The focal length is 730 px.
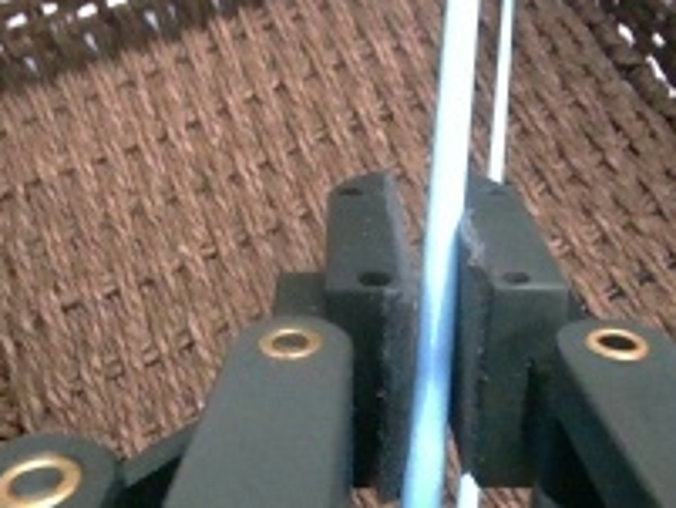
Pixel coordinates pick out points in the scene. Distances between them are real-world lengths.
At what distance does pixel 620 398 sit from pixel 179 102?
8.84 inches

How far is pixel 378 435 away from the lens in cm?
8.9

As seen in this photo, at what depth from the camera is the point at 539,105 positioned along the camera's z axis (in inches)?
10.46

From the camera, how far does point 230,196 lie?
0.245 meters

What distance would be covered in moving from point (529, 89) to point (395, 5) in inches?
2.51

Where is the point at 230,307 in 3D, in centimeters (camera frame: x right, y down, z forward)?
(-3.3, 1.7, 22.5)

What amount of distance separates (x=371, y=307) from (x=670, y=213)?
0.189 m

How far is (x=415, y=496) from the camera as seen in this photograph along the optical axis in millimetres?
90

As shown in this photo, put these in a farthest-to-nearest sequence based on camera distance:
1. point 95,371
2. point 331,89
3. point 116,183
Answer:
point 331,89, point 116,183, point 95,371

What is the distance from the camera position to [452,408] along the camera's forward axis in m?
0.097

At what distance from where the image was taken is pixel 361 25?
28.4 centimetres

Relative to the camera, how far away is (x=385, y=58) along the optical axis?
276 millimetres

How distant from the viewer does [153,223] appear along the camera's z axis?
240 millimetres

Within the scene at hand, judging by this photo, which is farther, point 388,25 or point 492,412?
point 388,25

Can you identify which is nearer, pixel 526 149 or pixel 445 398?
pixel 445 398

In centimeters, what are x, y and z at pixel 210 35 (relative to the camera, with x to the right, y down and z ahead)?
(-4.8, -8.2, 28.1)

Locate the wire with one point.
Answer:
(425,314)

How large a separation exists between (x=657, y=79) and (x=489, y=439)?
222mm
